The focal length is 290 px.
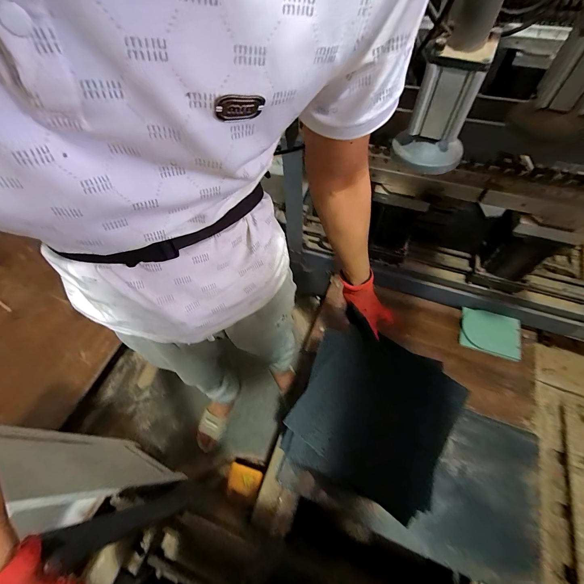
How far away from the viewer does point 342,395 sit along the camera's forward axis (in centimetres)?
62.3

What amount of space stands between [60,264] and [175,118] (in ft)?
0.856

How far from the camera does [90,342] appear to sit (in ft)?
4.182

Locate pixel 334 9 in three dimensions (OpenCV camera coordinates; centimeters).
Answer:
(2.4, -16.1, 16.4)

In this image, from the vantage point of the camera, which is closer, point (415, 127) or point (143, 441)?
point (415, 127)

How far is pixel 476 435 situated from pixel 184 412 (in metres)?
1.063

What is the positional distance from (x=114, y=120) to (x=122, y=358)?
1407mm

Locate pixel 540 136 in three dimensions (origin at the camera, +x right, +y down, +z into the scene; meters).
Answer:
(0.381, -0.239, 0.442)

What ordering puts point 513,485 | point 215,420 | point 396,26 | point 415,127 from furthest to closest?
point 215,420 > point 513,485 > point 415,127 > point 396,26

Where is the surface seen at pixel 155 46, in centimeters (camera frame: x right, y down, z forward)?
(-6.8, -12.2, 14.3)

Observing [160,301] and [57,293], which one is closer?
[160,301]

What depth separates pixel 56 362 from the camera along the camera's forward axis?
1173 mm

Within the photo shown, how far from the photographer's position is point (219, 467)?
1.070 m

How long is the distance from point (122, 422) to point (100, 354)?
30.7 cm

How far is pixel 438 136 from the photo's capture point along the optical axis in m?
0.387

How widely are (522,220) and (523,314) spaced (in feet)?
1.365

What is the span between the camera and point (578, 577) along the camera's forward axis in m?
0.822

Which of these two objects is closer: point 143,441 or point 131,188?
point 131,188

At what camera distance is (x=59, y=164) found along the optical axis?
179mm

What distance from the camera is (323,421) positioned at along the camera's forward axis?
59.4 centimetres

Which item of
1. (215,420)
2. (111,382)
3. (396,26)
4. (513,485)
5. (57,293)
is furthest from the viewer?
(57,293)

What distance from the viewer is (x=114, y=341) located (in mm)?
1306

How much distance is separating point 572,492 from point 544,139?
1110 millimetres
